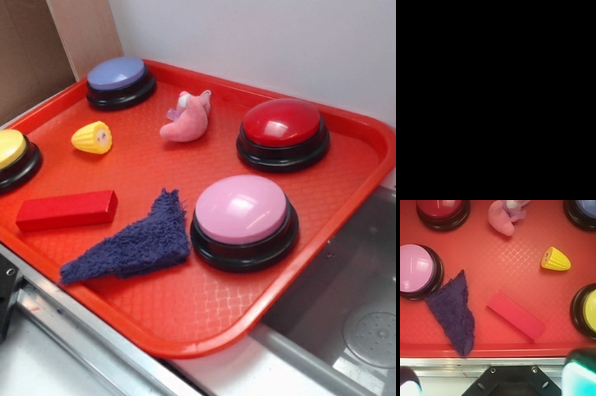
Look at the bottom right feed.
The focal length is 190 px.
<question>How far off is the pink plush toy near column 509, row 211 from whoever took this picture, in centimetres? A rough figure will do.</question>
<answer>I'd say 29 centimetres.</answer>
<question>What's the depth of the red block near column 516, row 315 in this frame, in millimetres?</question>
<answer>The camera is 286 millimetres from the red block near column 516, row 315.</answer>
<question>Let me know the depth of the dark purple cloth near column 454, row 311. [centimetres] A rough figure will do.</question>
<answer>Somewhere near 28 centimetres.</answer>
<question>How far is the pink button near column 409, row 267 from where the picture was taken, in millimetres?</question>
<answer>Depth: 267 millimetres.</answer>
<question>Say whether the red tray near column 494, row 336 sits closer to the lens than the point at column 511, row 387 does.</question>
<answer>Nope</answer>
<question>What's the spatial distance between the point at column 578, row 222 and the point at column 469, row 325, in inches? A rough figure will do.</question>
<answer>~9 inches</answer>
